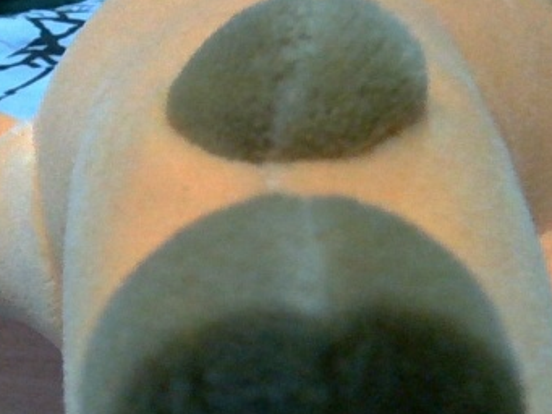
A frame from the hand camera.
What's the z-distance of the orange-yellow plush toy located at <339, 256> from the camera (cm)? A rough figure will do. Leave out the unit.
11
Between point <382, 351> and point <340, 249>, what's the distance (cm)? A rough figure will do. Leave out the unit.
2
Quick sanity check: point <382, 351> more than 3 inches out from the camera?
Yes
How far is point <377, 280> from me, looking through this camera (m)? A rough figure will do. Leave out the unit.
0.11
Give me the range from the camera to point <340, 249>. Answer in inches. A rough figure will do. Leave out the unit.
4
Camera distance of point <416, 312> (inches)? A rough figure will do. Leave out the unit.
4
